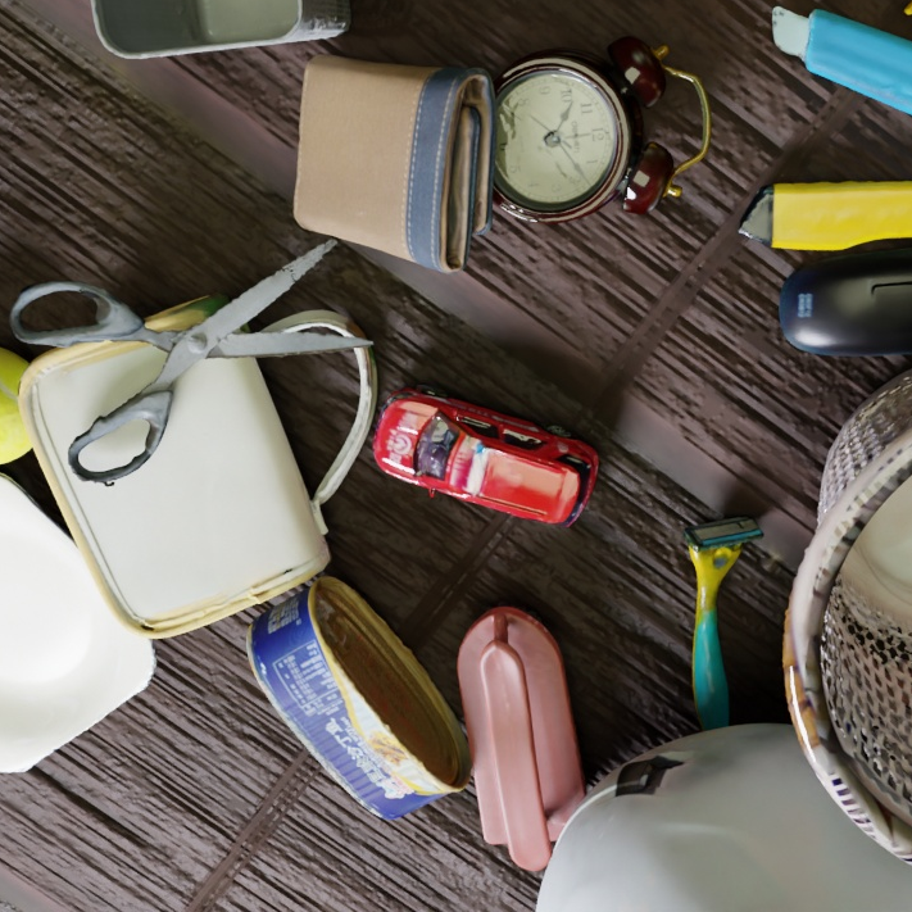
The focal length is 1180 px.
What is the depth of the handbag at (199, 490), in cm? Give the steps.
Edge pixels: (18, 406), (376, 406)
Actual span across the view ≈ 19.4 cm
Apparent span = 376 − 18 = 358 px
Distance from the camera = focal length × actual span / apparent span = 1180 × 19.4 / 358 = 63.9 cm
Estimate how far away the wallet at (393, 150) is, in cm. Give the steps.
Edge pixels: (426, 67), (428, 268)
Actual span across the view ≈ 9.5 cm
Apparent span = √((428 − 426)² + (268 − 67)²) = 201 px
Distance from the camera = focal length × actual span / apparent span = 1180 × 9.5 / 201 = 55.8 cm
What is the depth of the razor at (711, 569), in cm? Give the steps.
Edge pixels: (716, 520), (725, 726)
Actual span across the view ≈ 11.3 cm
Apparent span = √((725 − 716)² + (726 − 520)²) = 206 px
Distance from the camera = focal length × actual span / apparent span = 1180 × 11.3 / 206 = 64.7 cm
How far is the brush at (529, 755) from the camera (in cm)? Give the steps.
Edge pixels: (500, 606), (543, 868)
Actual span across the view ≈ 14.7 cm
Apparent span = √((543 − 500)² + (868 − 606)²) = 266 px
Distance from the camera = focal length × actual span / apparent span = 1180 × 14.7 / 266 = 65.2 cm
